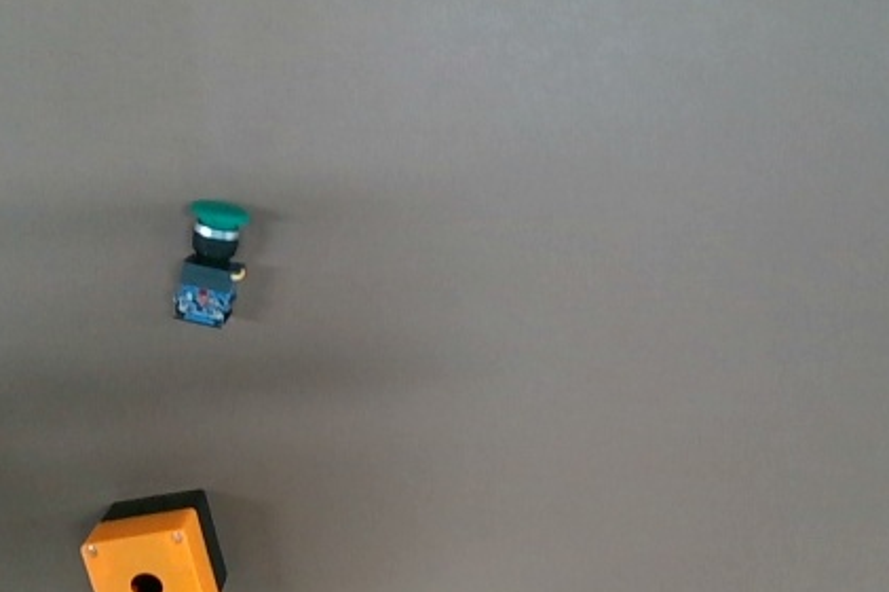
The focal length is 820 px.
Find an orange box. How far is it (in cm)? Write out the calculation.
Location: (153, 555)
Endpoints: (90, 577), (219, 555)
Span in the image = √((219 − 90)² + (577 − 555)²) = 131 px
Physical span ≈ 8.8 cm
Distance = focal length × physical span ÷ span in the image = 820 × 8.8 ÷ 131 = 55.1 cm
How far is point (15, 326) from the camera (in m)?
0.564
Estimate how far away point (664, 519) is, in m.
0.640
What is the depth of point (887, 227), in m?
0.580
